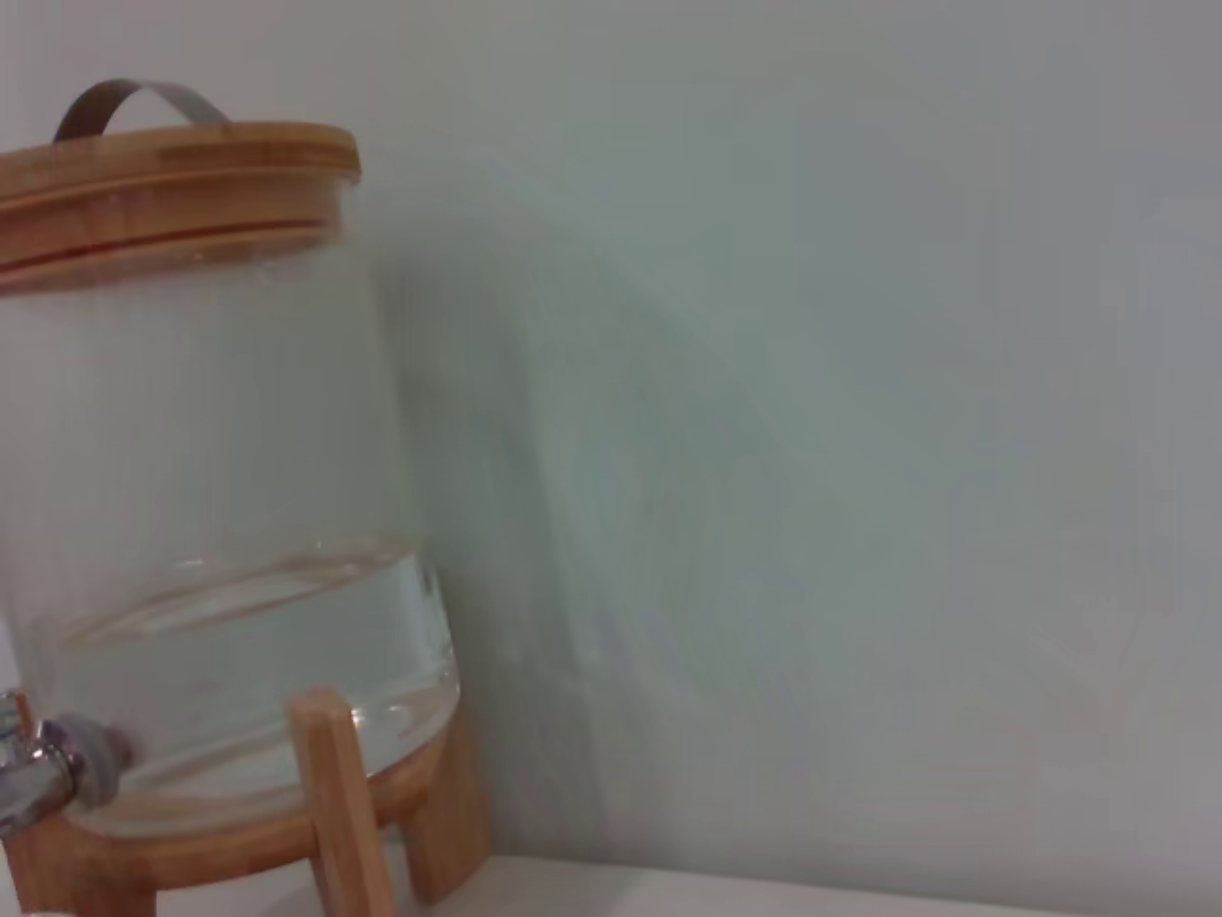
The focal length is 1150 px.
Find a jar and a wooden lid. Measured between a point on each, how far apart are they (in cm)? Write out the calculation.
Jar: pixel (212, 516), depth ≈ 37.5 cm
Wooden lid: pixel (174, 193), depth ≈ 35.5 cm
Gap in the image plane ≈ 9.9 cm
Depth gap = 37.5 − 35.5 = 2.0 cm
Distance = √(gap in the image plane² + depth gap²) = √(9.9² + 2.0²) = 10.1 cm
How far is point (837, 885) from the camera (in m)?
0.484
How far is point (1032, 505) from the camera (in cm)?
41.3
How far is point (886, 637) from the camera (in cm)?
45.0
